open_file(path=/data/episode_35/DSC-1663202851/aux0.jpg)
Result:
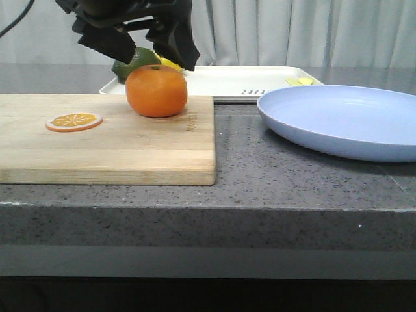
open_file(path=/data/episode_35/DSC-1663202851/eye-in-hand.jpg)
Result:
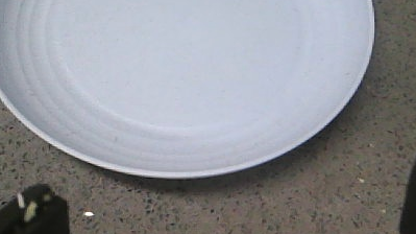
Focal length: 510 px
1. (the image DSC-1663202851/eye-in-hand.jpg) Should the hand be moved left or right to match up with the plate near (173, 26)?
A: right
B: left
B
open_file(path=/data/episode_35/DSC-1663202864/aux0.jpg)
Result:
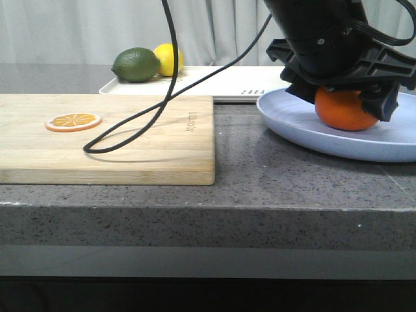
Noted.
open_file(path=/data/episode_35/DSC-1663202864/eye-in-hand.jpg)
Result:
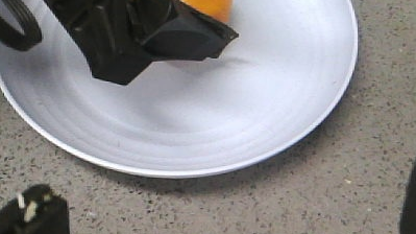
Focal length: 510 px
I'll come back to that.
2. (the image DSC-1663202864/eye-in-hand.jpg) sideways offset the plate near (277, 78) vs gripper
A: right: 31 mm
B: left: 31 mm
A
